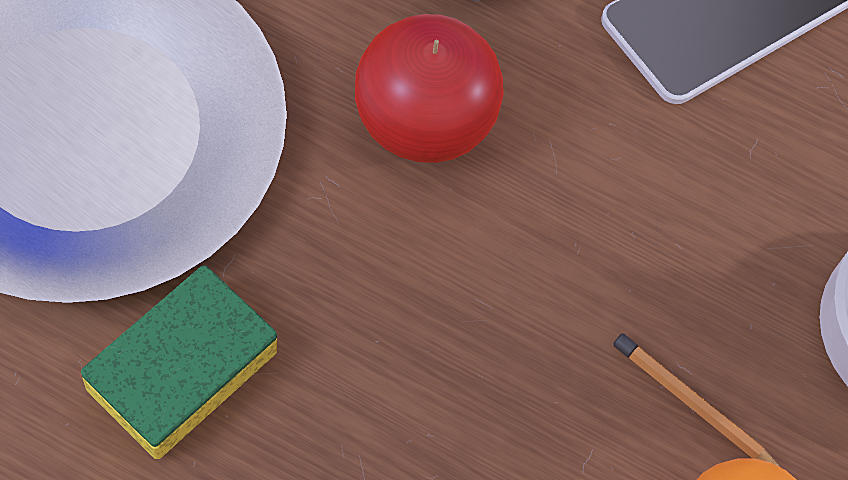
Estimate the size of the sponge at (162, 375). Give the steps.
True span ≈ 9.0 cm
Opposite edges: (115, 419), (244, 301)
Span in pixels = √((244 − 115)² + (419 − 301)²) = 175 px
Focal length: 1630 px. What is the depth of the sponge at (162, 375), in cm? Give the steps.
Distance = focal length × true span ÷ span in pixels = 1630 × 9.0 ÷ 175 = 83.8 cm
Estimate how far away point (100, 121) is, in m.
0.923
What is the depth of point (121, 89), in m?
0.933
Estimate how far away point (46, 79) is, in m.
0.931
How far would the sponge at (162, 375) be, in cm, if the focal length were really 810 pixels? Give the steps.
Distance = focal length × true span ÷ span in pixels = 810 × 9.0 ÷ 175 = 41.7 cm
